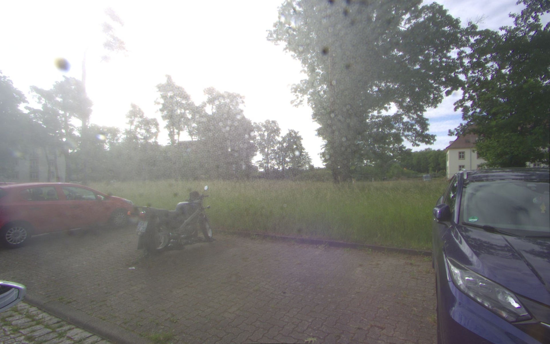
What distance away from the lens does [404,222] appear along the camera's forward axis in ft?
21.0

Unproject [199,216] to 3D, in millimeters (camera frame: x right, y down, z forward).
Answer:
(-1747, 868, 6498)

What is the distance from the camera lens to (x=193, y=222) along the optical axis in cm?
626

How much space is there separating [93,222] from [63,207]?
93 centimetres

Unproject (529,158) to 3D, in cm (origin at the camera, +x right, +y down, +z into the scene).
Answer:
(3229, -230, 3578)

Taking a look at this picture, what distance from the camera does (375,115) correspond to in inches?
1158

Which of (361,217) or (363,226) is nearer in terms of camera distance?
(363,226)

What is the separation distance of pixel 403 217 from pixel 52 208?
28.8 feet

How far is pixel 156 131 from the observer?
7535 centimetres

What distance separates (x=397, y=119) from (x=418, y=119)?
2140 mm

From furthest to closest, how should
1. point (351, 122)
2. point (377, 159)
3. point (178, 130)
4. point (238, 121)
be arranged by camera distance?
point (178, 130) → point (238, 121) → point (377, 159) → point (351, 122)

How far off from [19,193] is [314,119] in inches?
997

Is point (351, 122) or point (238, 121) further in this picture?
point (238, 121)

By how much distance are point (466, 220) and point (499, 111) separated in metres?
49.0

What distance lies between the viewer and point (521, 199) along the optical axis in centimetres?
429

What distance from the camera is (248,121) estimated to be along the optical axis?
180 feet

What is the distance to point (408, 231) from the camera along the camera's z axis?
20.2 ft

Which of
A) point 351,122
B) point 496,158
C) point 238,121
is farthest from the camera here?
point 238,121

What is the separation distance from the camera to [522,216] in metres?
3.96

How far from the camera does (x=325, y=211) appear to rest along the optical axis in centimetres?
793

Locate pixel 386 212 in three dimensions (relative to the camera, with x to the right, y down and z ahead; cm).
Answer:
(272, 83, 687)

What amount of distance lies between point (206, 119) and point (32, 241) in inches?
2123

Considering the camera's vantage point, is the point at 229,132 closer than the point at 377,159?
No
